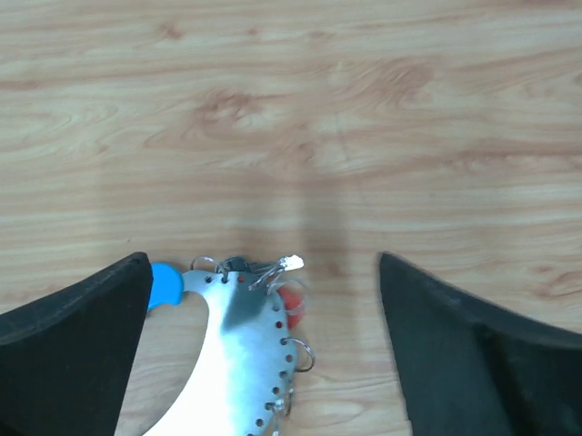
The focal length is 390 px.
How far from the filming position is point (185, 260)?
0.238 metres

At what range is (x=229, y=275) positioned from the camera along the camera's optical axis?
229mm

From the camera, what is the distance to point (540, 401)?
6.3 cm

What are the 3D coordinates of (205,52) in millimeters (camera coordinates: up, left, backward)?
(114, 59, -263)

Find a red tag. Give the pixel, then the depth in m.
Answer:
[293,305], 0.235 m

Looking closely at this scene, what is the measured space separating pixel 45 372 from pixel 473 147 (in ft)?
0.841

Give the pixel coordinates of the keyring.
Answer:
(245, 354)

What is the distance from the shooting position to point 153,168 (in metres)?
0.248

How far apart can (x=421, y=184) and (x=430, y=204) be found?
0.014 metres

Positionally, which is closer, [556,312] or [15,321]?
[15,321]

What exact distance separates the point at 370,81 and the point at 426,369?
8.08 inches

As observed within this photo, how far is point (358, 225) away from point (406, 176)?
4.4 centimetres

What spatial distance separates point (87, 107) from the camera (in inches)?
9.99

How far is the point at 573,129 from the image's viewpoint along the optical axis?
26.0cm

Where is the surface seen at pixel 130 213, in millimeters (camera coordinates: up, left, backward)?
(3, 103, -242)

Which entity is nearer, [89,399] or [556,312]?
[89,399]

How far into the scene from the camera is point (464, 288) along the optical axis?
0.241 meters

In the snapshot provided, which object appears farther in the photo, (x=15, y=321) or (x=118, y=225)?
(x=118, y=225)

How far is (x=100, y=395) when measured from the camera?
0.102 metres
